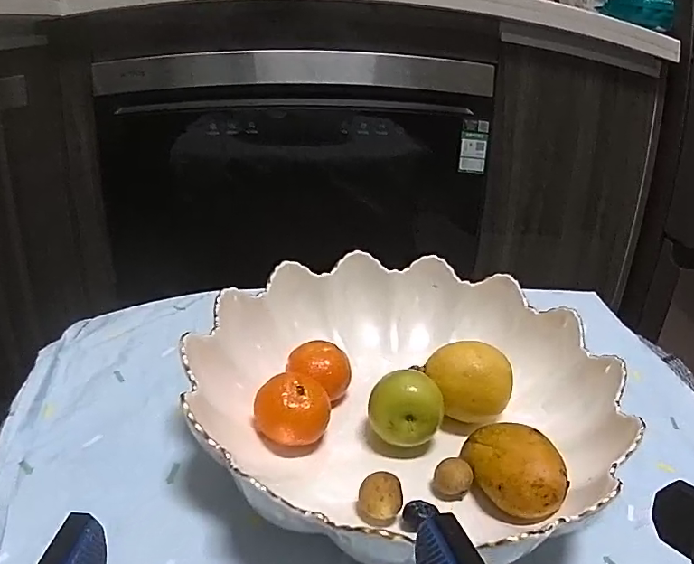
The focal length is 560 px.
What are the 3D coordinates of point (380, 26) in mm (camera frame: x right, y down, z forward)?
(59, -367, 739)

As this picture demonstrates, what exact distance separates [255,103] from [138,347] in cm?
45.8

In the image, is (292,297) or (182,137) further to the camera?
(182,137)

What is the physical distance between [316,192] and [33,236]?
412 millimetres

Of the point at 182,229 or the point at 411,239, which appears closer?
the point at 182,229

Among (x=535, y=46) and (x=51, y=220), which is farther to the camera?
(x=535, y=46)

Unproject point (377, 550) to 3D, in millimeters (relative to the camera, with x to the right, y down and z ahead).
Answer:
(16, 113, 217)

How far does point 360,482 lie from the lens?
1.024 feet

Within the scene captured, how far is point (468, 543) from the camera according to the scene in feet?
0.326

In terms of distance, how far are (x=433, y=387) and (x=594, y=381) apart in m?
0.118

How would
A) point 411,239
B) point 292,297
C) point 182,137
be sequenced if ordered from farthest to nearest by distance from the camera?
point 411,239
point 182,137
point 292,297

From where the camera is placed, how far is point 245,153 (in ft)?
2.597

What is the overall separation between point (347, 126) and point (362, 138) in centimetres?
3.0

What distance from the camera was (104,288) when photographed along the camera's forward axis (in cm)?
83.4

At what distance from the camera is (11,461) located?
0.284 meters

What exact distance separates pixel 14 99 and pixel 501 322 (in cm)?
56.3

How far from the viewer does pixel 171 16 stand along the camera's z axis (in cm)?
68.5

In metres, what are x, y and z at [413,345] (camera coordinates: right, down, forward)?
(0.054, 0.050, 0.444)

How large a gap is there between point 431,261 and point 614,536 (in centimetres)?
25.5

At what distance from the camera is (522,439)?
0.984ft

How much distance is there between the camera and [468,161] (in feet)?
2.783

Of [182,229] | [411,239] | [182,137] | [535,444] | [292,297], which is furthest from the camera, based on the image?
[411,239]

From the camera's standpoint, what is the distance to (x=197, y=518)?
11.08 inches
